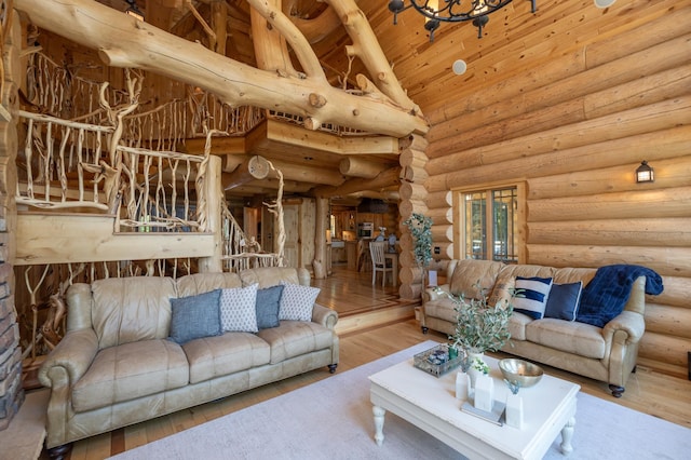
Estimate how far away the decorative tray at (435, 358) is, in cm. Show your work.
Edges: (419, 369), (461, 352)
Actual span ≈ 33.8 cm
Span in pixels = √((461 - 419)² + (369 - 352)²) = 45 px
Focal length ≈ 310 px
Distance = focal length · actual span / span in pixels = 310 · 33.8 / 45 = 232.8 cm
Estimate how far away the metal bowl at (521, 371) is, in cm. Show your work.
Edges: (498, 364), (541, 378)
Actual span ≈ 29.9 cm
Span in pixels = √((541 - 498)² + (378 - 364)²) = 45 px
Distance = focal length · actual span / span in pixels = 310 · 29.9 / 45 = 206.0 cm
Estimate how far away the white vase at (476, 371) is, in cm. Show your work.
Edges: (475, 353), (473, 388)
Actual span ≈ 21.9 cm
Span in pixels = √((475 - 473)² + (388 - 353)²) = 35 px
Distance = focal length · actual span / span in pixels = 310 · 21.9 / 35 = 194.0 cm
